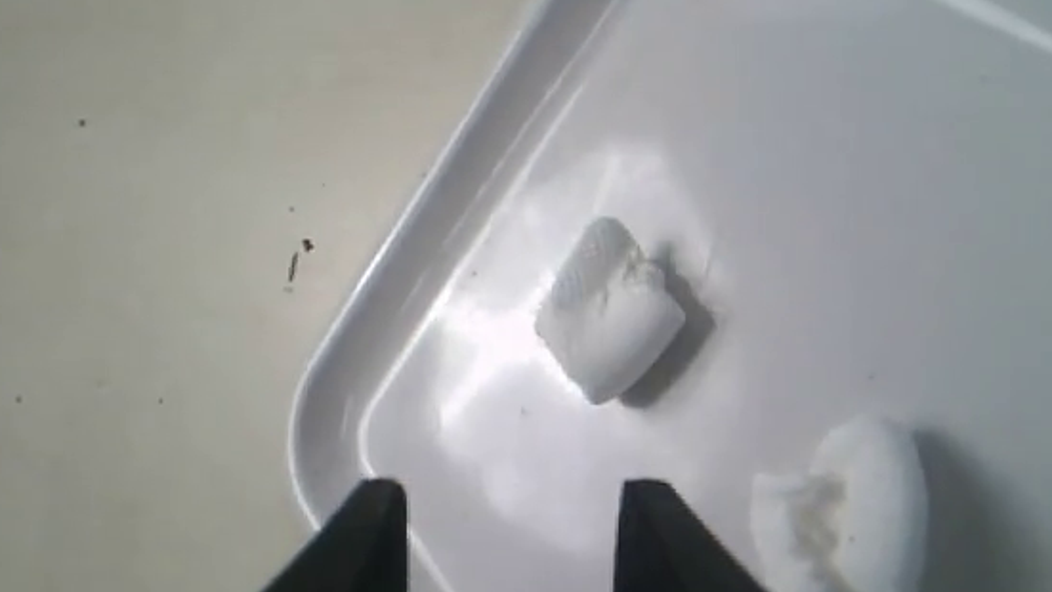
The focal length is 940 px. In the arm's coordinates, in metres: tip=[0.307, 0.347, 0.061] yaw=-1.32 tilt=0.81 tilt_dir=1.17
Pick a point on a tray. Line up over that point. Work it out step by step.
Tray: pixel (841, 92)
Where the gripper would land: (746, 501)
Gap right in the picture ≈ 0.017 m
Gap up in the picture ≈ 0.075 m
Picture right, in the arm's axes = (cos(yaw), sin(yaw)) = (cos(-1.32), sin(-1.32)) = (0.248, -0.969)
Picture up, in the arm's axes = (-sin(yaw), cos(yaw)) = (0.969, 0.248)
Move = gap right × picture right + gap up × picture up = 0.017 × (0.248, -0.969) + 0.075 × (0.969, 0.248) = (0.077, 0.002) m
New position = tip + move = (0.307, 0.347) + (0.077, 0.002) = (0.384, 0.349) m
Length of the move = √(0.077² + 0.002²) = 0.077 m
Lined up already (within 0.02 m)? 0.077 ≥ 0.02, so no
